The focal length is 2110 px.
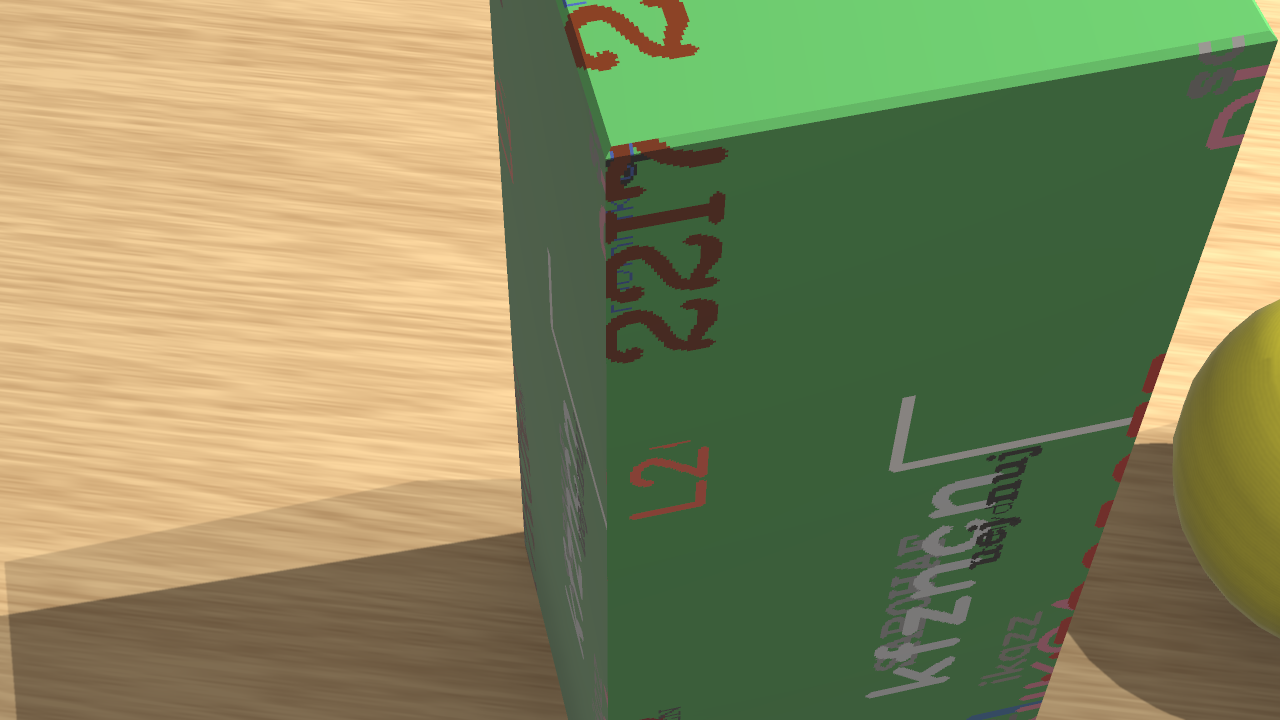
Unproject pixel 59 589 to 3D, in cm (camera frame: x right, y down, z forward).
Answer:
(-10.7, 4.2, 38.9)

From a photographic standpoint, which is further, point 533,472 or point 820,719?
point 533,472

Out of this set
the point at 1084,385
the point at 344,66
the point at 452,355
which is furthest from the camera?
the point at 344,66

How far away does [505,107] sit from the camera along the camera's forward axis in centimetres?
28.7

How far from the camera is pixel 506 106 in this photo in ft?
0.94

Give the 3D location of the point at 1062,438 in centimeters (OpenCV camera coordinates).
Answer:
(5.5, 1.0, 27.3)

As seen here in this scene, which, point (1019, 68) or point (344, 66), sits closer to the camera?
point (1019, 68)

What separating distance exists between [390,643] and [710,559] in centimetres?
12.2

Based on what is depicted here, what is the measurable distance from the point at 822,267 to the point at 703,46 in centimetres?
3.0

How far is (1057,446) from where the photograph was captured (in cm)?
27.4

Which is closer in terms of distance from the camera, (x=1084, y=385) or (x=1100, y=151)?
(x=1100, y=151)

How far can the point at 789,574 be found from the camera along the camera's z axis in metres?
0.28

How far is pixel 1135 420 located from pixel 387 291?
196 mm

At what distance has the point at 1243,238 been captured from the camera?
1.446 feet

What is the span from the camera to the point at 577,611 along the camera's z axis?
0.32 metres

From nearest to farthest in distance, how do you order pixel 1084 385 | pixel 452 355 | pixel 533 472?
1. pixel 1084 385
2. pixel 533 472
3. pixel 452 355

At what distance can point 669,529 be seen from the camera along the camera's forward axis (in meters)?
0.27

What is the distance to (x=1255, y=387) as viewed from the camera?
35.0 cm

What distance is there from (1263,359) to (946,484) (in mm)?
101

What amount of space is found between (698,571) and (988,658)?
6.5cm

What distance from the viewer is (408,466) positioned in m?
0.41

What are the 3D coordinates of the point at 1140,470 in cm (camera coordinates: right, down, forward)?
(9.6, 2.1, 40.6)
